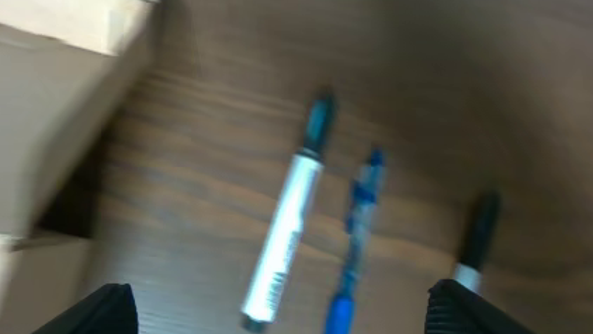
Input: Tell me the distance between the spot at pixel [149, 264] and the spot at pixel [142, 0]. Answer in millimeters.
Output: About 146 millimeters.
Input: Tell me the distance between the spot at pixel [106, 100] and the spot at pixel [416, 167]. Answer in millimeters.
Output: About 184 millimeters.
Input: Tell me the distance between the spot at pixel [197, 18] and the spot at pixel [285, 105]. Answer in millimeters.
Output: About 78 millimeters.
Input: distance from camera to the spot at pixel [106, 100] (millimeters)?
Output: About 213 millimeters.
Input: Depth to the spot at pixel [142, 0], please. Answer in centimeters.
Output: About 23.8 centimeters.
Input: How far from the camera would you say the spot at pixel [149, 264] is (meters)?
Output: About 0.255 meters.
